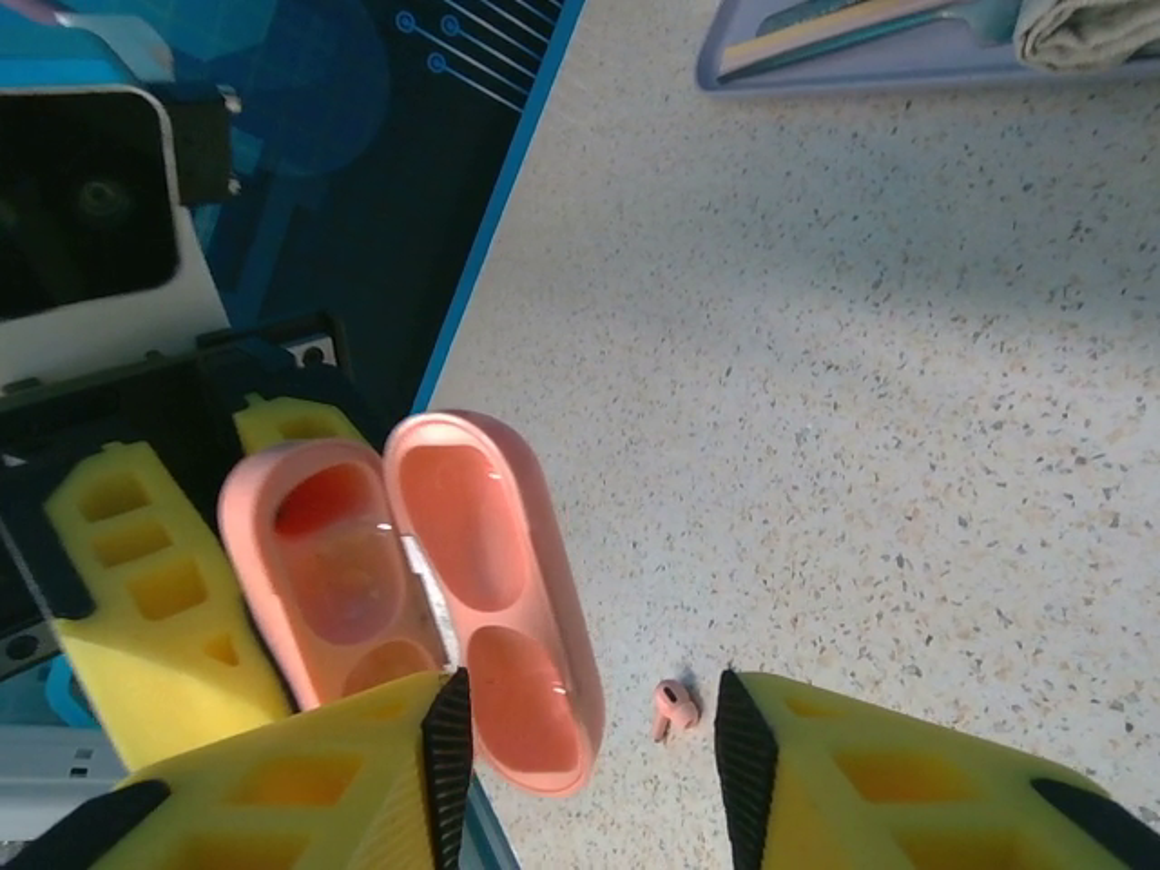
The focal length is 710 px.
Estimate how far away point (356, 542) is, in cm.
11.5
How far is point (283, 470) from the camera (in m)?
0.11
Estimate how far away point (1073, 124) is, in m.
0.25
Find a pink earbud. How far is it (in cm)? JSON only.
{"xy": [678, 715], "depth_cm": 31.4}
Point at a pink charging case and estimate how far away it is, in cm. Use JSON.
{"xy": [316, 515], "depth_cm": 11.6}
